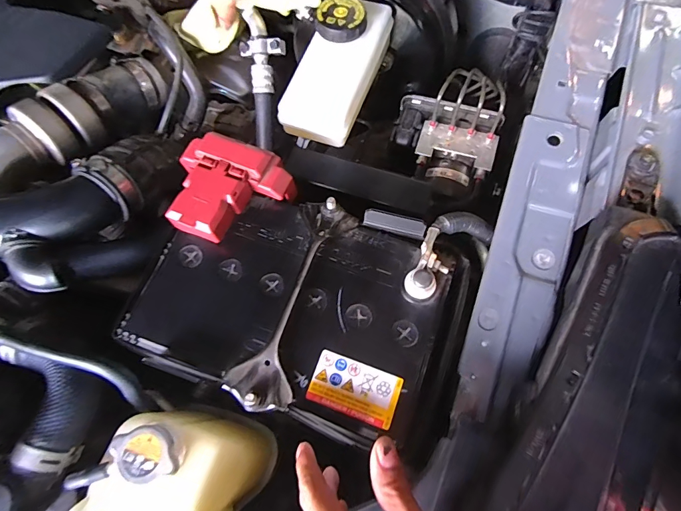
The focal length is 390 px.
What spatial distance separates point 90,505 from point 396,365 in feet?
0.92

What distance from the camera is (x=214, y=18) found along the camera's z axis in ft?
1.61

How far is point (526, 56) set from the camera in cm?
55.0

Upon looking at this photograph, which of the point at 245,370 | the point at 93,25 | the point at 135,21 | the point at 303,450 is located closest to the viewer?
the point at 303,450

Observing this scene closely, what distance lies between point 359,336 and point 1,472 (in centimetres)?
31.5

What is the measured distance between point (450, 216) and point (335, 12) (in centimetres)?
26.1

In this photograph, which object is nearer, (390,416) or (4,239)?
(390,416)

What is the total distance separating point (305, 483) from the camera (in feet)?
0.84

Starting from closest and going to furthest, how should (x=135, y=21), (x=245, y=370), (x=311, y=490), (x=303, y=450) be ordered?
(x=311, y=490), (x=303, y=450), (x=245, y=370), (x=135, y=21)

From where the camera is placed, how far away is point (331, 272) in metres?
0.35

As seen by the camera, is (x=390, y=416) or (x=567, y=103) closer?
(x=390, y=416)

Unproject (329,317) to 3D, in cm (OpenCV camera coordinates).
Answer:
(-1.0, 5.4, 33.7)

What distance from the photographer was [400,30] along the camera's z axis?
0.51m

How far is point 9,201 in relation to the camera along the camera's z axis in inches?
15.18

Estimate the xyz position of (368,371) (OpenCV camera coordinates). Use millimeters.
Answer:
(23, 94, 318)

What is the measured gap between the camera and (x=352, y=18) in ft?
1.38

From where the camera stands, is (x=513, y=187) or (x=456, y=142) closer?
(x=513, y=187)

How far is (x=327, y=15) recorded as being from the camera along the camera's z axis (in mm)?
424

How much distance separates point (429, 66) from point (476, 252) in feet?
0.94

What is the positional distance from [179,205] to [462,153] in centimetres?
32.0

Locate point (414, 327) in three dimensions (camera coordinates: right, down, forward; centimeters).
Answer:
(6.3, 6.1, 33.0)

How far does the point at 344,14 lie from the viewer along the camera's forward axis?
42.3 centimetres

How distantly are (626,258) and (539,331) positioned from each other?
3.35 inches
